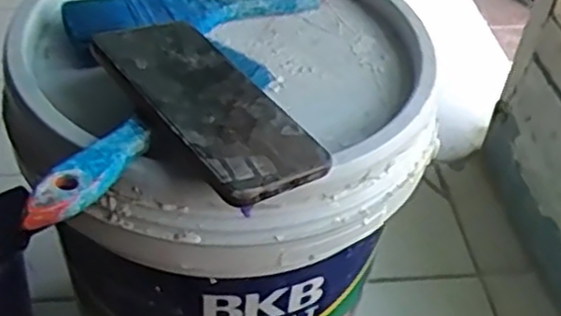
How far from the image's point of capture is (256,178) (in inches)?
14.78

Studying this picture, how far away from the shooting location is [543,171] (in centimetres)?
83.9

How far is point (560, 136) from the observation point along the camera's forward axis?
802 millimetres

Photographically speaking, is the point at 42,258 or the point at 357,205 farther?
the point at 42,258

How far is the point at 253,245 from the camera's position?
1.395 ft

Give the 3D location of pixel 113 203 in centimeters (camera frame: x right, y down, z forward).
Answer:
(-9.9, 2.7, 41.9)

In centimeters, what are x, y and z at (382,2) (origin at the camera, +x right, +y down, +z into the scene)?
(8.1, -12.3, 56.2)

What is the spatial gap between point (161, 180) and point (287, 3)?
0.211 meters

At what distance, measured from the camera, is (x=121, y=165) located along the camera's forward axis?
0.386m

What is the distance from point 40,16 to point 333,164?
0.244m

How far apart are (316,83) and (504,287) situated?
44.5 cm

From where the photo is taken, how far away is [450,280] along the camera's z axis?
816 millimetres

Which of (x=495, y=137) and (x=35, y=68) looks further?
(x=495, y=137)

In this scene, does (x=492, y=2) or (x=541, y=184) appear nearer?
(x=541, y=184)

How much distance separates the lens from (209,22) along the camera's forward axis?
0.524 meters

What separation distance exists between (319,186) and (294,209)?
0.069 feet

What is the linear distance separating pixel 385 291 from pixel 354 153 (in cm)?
42.6

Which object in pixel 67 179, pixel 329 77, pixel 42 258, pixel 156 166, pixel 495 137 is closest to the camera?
pixel 67 179

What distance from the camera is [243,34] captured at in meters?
0.531

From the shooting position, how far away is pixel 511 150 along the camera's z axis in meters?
0.909

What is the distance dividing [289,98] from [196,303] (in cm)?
15.4

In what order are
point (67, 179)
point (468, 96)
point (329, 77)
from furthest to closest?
point (468, 96)
point (329, 77)
point (67, 179)

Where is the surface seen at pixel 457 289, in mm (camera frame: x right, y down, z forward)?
(205, 151, 812)
